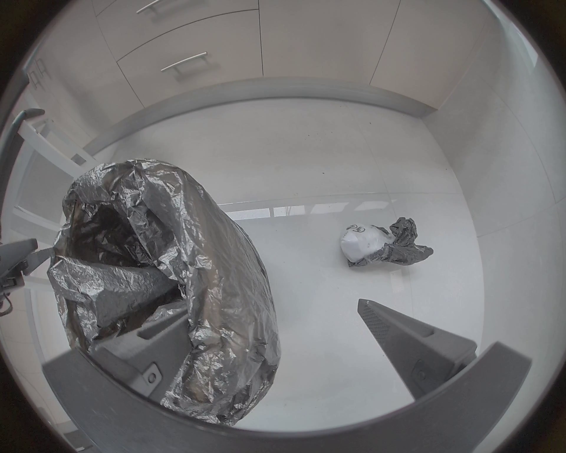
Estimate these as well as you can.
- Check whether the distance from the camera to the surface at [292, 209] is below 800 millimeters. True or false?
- True
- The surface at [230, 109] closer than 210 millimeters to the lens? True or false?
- False
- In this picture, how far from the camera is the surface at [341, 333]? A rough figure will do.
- Approximately 280 millimeters.
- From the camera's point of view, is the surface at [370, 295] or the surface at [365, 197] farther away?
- The surface at [365, 197], it's more distant.
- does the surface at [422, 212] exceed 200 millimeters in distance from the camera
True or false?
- True
